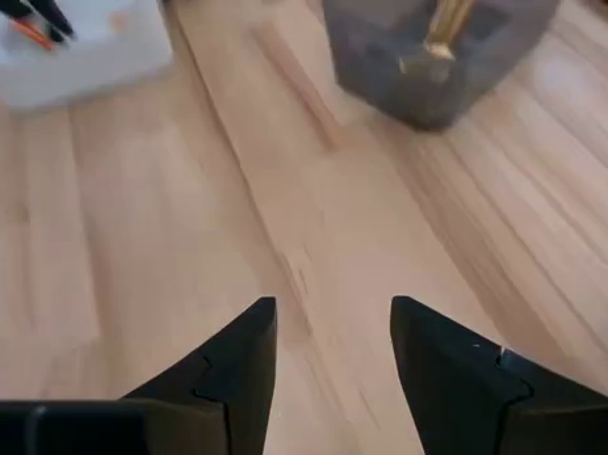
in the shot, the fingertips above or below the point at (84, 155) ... below
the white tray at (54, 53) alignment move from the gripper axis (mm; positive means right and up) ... (-235, 79)
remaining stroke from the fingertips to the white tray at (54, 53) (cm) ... 32.2
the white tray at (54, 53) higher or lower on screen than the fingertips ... higher
